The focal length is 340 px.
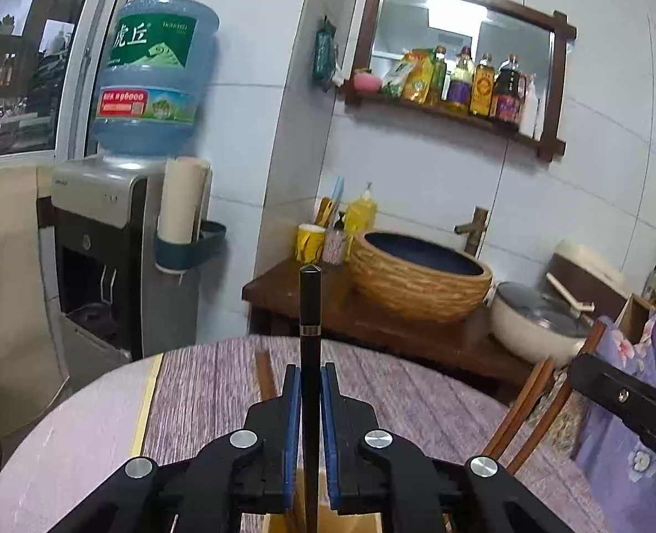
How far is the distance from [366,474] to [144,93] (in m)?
0.743

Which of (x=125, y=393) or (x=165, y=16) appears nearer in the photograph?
(x=125, y=393)

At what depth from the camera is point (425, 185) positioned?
3.439 feet

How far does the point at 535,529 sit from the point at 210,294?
93.0 centimetres

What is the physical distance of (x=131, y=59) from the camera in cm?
51.8

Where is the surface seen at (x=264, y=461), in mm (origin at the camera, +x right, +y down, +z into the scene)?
(-15, 46, 70)

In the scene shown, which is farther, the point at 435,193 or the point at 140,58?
the point at 435,193

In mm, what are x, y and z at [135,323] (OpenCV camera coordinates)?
(-432, 124, 670)

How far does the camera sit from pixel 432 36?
90.5 cm

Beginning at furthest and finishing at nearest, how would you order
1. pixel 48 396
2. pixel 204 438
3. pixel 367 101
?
pixel 367 101
pixel 48 396
pixel 204 438

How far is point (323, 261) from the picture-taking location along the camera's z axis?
1048mm

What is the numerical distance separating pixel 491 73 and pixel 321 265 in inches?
31.83

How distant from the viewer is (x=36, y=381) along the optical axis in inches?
25.68

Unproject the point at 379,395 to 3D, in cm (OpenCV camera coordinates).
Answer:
(8.2, 19.9, 49.6)

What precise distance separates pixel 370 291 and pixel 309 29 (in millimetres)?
679

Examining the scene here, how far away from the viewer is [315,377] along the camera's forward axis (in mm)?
112

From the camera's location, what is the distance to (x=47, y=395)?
0.698 metres

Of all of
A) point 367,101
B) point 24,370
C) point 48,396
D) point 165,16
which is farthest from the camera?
point 367,101

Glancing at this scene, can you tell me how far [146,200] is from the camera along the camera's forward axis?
59.4 cm

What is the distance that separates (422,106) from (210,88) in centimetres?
60.0

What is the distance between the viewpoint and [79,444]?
26.5 centimetres

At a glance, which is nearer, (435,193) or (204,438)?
(204,438)

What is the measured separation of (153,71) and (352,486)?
29.72 inches
